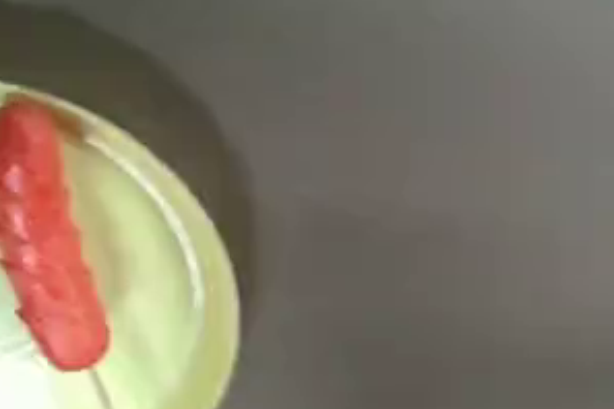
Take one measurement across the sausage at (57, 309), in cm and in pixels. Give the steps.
Real size ≈ 2.8 cm
Endpoints: (21, 318), (101, 300)
Apparent size = √((101 − 21)² + (318 − 300)²) = 82 px
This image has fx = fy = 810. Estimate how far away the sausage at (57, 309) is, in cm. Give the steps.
Depth = focal length × real size ÷ apparent size = 810 × 2.8 ÷ 82 = 27.7 cm
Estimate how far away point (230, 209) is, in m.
0.291
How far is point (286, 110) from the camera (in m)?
0.274
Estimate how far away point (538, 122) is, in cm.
29.1
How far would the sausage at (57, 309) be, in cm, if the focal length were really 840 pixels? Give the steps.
Depth = focal length × real size ÷ apparent size = 840 × 2.8 ÷ 82 = 28.7 cm
